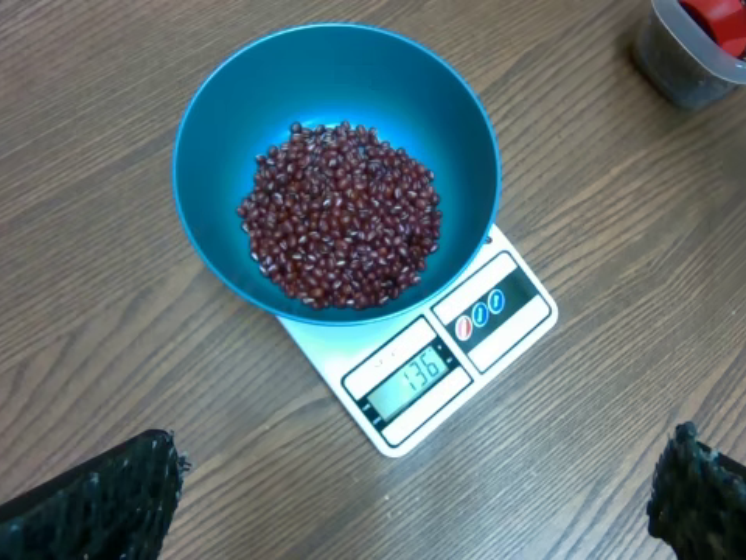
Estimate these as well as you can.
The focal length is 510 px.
distance, fingertips to the blue bowl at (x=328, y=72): 26.7 centimeters
